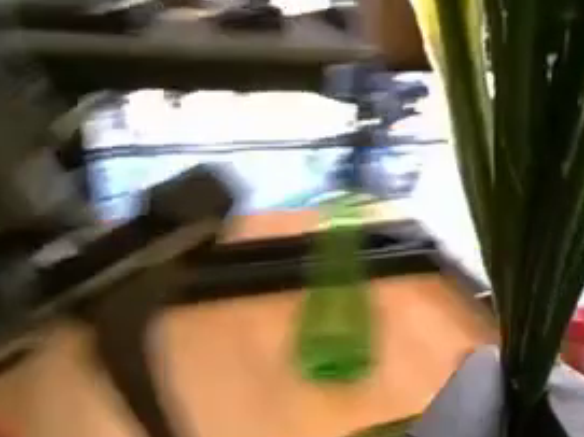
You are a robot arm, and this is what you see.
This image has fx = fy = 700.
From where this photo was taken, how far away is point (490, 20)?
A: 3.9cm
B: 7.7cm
B

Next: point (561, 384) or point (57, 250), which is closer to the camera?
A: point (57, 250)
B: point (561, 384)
B

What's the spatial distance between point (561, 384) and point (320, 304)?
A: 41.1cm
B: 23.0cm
A

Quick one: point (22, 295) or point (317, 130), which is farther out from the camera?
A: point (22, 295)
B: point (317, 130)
B

